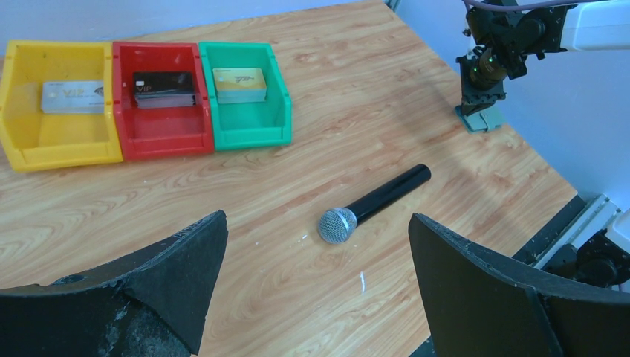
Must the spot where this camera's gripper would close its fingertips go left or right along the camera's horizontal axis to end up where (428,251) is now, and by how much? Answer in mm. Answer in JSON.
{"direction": "right", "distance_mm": 43}

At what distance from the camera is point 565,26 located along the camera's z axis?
414mm

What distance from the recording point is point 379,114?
654mm

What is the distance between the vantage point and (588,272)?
456mm

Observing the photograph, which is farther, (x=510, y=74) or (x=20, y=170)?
(x=510, y=74)

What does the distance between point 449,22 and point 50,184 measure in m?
0.90

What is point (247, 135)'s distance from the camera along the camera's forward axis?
1.611 feet

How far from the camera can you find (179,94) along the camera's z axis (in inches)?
20.53

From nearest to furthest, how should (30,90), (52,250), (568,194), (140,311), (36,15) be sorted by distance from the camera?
(140,311) → (52,250) → (30,90) → (36,15) → (568,194)

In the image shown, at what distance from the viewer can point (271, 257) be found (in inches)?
17.62

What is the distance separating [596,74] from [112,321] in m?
0.85

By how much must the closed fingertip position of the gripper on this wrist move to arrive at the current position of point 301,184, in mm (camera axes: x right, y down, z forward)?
(-29, -14, 372)

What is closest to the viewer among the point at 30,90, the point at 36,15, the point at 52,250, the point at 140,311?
the point at 140,311

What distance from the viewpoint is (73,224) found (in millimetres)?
405

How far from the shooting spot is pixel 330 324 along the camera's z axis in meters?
0.42

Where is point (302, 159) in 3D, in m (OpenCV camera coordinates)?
(-0.031, -0.038, 0.548)

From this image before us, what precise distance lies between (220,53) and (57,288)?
1.762 feet

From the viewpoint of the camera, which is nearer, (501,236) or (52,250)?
(52,250)

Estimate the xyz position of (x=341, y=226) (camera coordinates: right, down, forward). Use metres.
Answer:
(0.028, 0.062, 0.445)

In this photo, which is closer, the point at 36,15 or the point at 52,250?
the point at 52,250

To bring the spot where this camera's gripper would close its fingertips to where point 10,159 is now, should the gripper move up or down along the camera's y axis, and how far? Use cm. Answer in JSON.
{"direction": "up", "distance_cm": 4.5}

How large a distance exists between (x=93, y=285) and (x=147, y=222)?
40.9 cm

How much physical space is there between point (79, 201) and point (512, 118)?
2.919 feet

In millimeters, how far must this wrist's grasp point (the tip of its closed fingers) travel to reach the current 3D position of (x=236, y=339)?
309

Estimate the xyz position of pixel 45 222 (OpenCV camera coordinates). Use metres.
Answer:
(-0.345, 0.050, 0.398)

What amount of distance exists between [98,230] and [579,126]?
903 millimetres

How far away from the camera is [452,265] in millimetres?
103
